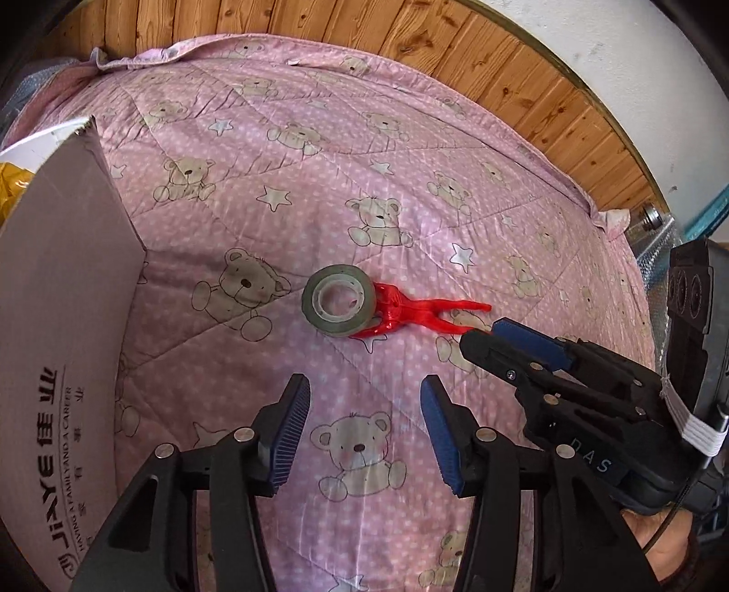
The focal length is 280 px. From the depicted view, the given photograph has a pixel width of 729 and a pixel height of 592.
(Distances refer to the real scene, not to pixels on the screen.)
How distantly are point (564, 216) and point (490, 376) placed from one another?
1.372ft

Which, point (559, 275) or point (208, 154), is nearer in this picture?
point (208, 154)

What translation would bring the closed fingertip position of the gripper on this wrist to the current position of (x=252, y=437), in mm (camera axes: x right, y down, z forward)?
(-34, 5, -56)

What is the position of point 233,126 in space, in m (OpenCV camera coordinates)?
(-0.137, -0.191, 0.224)

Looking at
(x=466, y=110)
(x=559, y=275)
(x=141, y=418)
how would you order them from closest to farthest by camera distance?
(x=141, y=418)
(x=559, y=275)
(x=466, y=110)

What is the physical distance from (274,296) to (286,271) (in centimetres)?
2.1

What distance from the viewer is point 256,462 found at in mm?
69

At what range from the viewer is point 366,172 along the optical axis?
9.75 inches

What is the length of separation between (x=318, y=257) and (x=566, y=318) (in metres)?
0.311

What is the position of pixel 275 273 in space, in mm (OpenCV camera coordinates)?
(-62, -25, 188)

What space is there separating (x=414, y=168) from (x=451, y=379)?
23.2 centimetres

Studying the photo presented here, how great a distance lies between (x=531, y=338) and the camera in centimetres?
15.6

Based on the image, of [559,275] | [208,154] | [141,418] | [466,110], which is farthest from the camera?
[466,110]

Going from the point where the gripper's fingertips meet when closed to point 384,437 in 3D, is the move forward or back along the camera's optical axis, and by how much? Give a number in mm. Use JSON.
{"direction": "forward", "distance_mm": 40}

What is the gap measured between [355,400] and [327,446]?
35 millimetres

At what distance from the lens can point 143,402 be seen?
0.414ft

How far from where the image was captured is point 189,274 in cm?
16.6

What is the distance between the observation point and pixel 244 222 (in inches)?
7.64

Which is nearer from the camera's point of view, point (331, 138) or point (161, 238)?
point (161, 238)

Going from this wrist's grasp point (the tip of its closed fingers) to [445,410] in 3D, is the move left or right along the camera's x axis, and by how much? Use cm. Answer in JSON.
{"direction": "right", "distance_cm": 2.9}

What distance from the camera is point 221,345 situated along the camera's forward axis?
6.23 inches

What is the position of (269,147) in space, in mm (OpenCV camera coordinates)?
(-93, -157, 229)

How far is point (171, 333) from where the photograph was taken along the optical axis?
14.9 cm

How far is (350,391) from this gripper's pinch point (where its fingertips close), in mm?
49

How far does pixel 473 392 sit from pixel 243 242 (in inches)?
8.35

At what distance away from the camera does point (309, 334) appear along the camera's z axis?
0.181 meters

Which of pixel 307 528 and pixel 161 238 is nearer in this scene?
pixel 307 528
